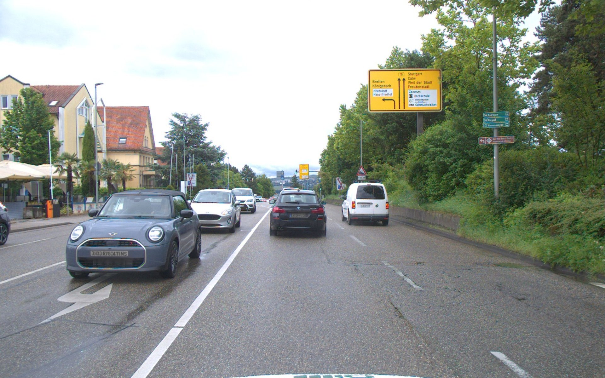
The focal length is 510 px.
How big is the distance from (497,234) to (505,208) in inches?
50.0

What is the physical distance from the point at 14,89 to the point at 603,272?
2470 inches

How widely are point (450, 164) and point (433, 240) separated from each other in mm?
6437

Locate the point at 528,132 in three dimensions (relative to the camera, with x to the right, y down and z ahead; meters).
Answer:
(8.92, -2.05, 20.49)

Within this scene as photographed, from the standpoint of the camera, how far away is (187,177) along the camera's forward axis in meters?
66.2

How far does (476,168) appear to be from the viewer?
17828mm

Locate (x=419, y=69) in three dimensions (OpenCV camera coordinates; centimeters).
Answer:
(549, -542, 2482)

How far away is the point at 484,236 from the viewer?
47.1 feet

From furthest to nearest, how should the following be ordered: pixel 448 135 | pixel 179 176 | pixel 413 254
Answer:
pixel 179 176
pixel 448 135
pixel 413 254

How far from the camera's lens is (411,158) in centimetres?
2342

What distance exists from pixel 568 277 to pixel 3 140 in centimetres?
5373

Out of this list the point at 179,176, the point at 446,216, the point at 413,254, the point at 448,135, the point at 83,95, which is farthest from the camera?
the point at 179,176

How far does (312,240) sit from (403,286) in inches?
256

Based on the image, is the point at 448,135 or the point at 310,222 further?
the point at 448,135

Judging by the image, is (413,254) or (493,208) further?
(493,208)

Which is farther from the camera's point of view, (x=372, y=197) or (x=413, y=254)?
(x=372, y=197)

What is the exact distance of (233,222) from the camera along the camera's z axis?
1746 centimetres

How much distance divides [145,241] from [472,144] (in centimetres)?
1516

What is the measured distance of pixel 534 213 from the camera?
42.0 feet

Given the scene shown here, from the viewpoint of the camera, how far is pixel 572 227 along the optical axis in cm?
1081

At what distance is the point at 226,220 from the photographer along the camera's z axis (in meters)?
17.2

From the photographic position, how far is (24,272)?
353 inches

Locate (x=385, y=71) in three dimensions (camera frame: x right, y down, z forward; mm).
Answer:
(3826, -5301, 24800)
